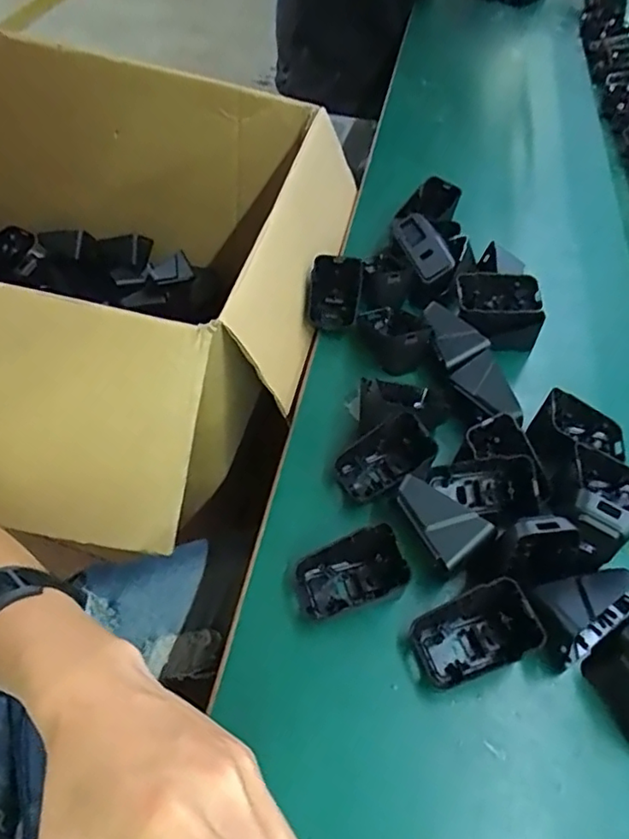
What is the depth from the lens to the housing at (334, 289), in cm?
54.4
